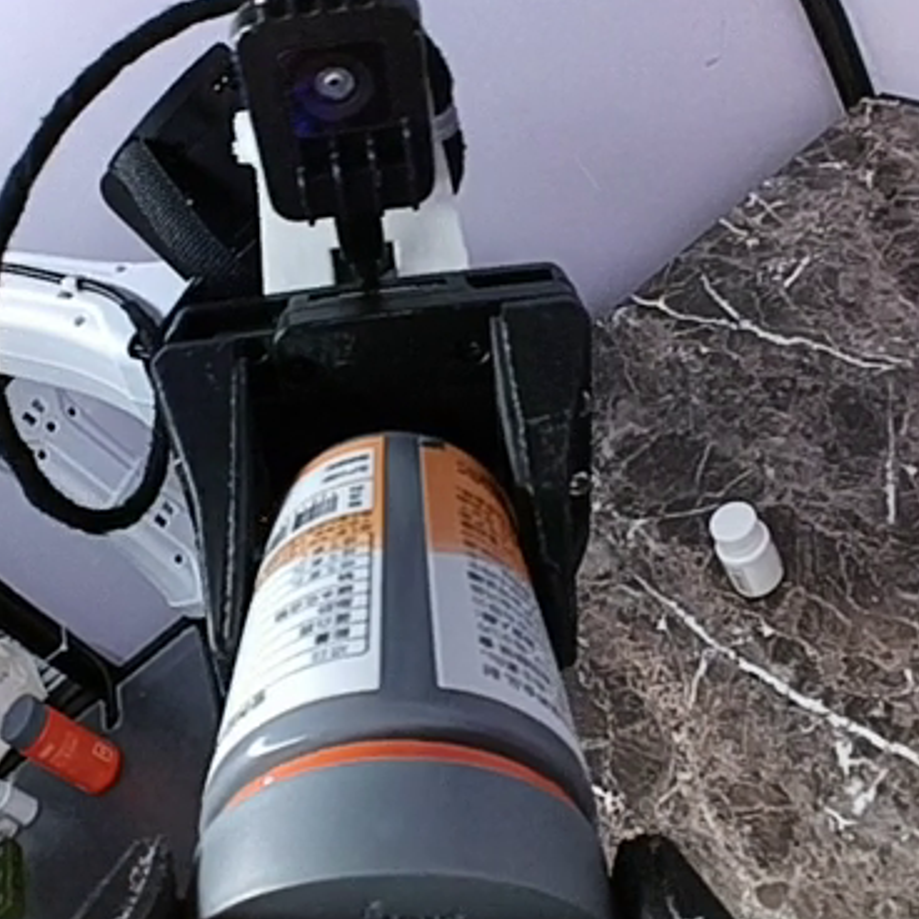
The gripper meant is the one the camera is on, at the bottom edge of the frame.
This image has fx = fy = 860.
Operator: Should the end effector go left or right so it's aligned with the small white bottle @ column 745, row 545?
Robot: right
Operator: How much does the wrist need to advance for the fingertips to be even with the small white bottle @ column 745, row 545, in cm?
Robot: 32.9 cm
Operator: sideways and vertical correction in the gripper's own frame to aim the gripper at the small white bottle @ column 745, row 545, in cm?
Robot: 19.7 cm right / 16.0 cm down
